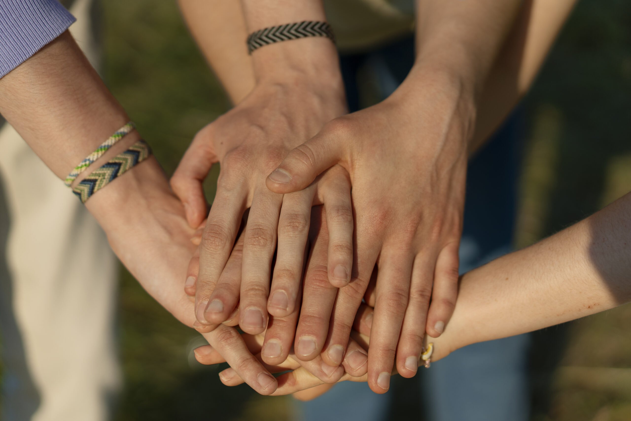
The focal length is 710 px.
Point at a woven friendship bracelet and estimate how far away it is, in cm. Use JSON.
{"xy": [288, 33], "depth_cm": 47.6}
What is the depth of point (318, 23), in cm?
47.9
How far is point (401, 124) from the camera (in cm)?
44.5
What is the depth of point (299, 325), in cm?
41.3
